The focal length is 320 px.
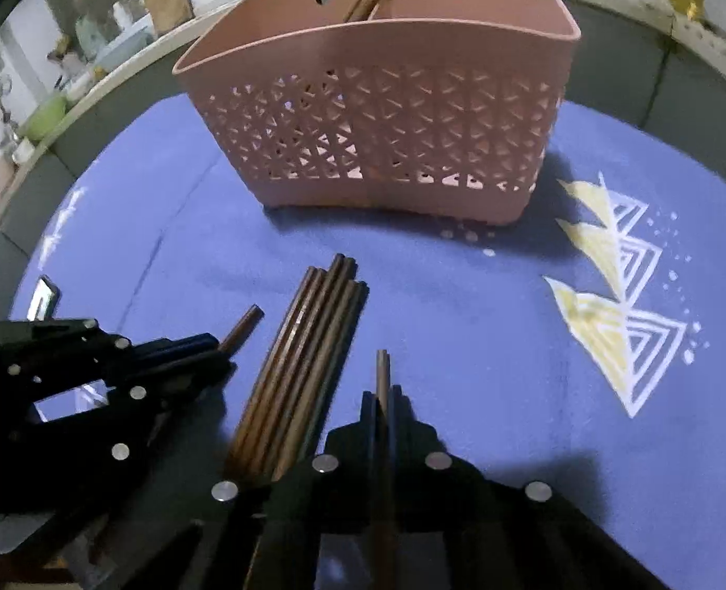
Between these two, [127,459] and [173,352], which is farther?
[173,352]

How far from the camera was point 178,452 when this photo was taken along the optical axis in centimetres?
13.2

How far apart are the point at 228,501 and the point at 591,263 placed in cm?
18.0

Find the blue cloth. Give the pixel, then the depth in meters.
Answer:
(483, 340), 0.129 meters

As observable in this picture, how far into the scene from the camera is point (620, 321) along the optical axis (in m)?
0.12

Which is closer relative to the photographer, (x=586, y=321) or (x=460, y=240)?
(x=586, y=321)

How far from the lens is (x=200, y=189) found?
0.22 meters

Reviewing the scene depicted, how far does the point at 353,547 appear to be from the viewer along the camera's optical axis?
10.2 centimetres

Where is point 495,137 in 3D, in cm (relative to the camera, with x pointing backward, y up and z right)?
(-10.6, 6.2, 5.0)

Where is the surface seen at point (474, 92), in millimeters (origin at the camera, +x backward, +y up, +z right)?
(-90, 71, 37)

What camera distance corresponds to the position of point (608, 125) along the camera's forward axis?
18.9 cm

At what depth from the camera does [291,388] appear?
0.433ft

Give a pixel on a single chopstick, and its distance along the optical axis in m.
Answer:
(380, 373), 0.127 m

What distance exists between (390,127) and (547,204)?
0.10m

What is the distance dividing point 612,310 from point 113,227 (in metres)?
0.39

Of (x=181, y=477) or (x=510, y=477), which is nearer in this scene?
(x=510, y=477)

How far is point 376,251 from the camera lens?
0.521 feet

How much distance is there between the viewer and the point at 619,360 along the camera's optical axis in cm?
11.0

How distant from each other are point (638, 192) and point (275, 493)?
0.842ft
